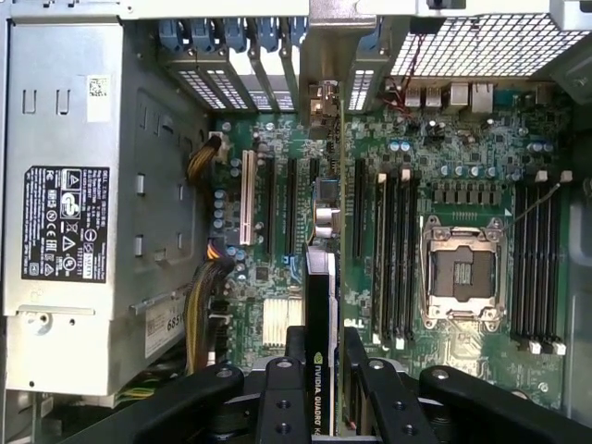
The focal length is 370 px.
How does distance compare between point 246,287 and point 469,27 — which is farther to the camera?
point 246,287

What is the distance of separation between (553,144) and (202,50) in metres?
0.303

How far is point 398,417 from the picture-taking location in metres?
0.083

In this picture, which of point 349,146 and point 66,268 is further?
point 349,146

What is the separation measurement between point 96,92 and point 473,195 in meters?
0.295

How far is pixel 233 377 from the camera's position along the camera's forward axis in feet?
0.342

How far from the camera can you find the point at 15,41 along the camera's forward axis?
0.671ft

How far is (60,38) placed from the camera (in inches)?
7.95

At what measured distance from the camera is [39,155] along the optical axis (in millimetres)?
204

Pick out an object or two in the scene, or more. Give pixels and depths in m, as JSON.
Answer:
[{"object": "motherboard", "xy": [462, 186], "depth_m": 0.327}]

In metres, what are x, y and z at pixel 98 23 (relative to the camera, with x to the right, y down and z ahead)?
(-0.110, -0.112, 0.200)

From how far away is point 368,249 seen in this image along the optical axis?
13.14 inches

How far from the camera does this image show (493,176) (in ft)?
1.045

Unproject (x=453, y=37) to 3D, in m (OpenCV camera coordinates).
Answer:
(0.094, -0.113, 0.217)

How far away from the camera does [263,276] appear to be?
34.2cm

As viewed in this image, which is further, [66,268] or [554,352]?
[554,352]

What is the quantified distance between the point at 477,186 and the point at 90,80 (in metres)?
0.307

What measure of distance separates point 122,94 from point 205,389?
17.4cm
